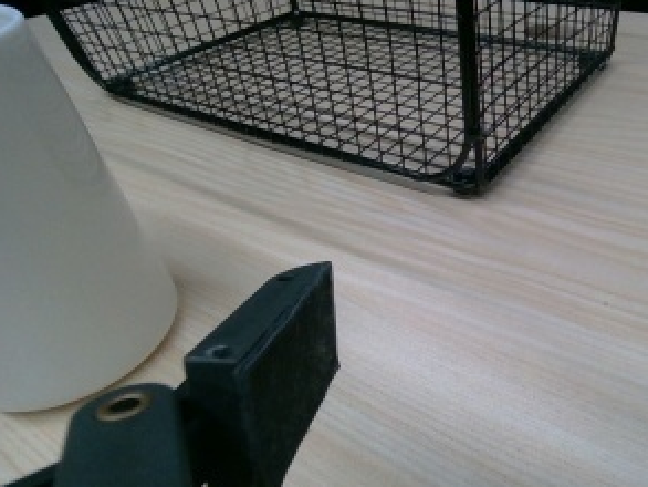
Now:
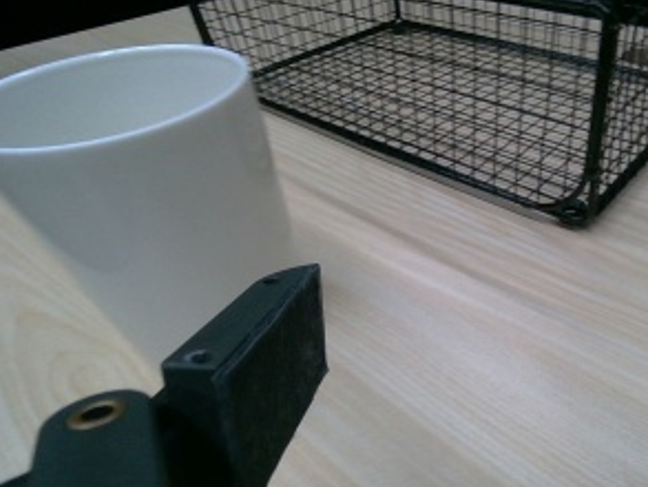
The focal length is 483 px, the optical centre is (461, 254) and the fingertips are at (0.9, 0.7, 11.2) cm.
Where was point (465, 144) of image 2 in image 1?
[355, 125]
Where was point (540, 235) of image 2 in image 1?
[433, 207]
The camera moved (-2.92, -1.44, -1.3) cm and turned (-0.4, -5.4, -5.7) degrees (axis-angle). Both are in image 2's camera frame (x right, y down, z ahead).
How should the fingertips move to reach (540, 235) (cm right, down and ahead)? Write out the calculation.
In image 1: (433, 207)
Lens distortion: small
Corrected for the turn = (433, 207) rotated by (0.4, 5.4, 5.7) degrees = (483, 203)
Parallax in x = 483 - 540 = -57 px
Pixels from centre = 483 - 461 = 22 px
Depth = (focal length · move right - pixels from centre · move ahead) / parallax = (483 · (-2.92) - 22 · (-1.3)) / (-57) = (-1410.36 - (-28.6)) / (-57) = -1381.76 / (-57) = 24.2 cm
Right of the camera = (x - centre x) · depth / focal length = (540 - 461) · 24.2 / 483 = 4.0 cm
Down from the camera = (y - centre y) · depth / focal length = (235 - 254) · 24.2 / 483 = -1.0 cm
Offset = (right, down, depth) - fingertips = (4.0, -1.0, 24.2) - (0.9, 0.7, 11.2) = (3.1, -1.7, 13.0) cm
Would closing now pinch that exact spot? no
